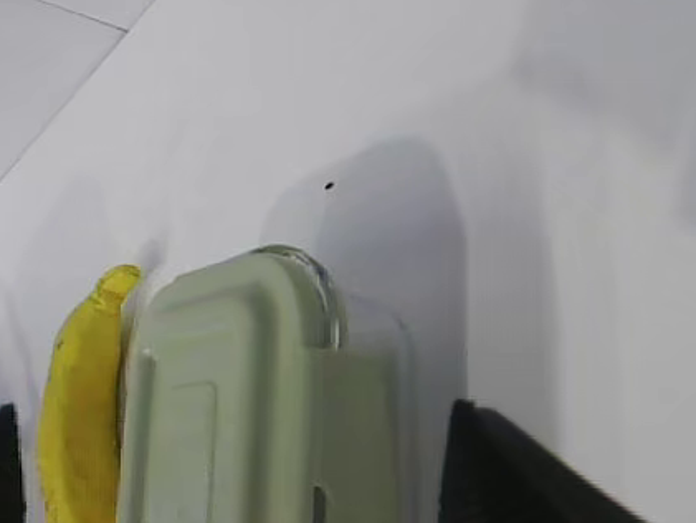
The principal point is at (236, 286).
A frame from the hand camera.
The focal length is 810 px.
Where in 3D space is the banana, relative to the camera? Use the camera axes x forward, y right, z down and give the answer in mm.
(387, -74, 78)
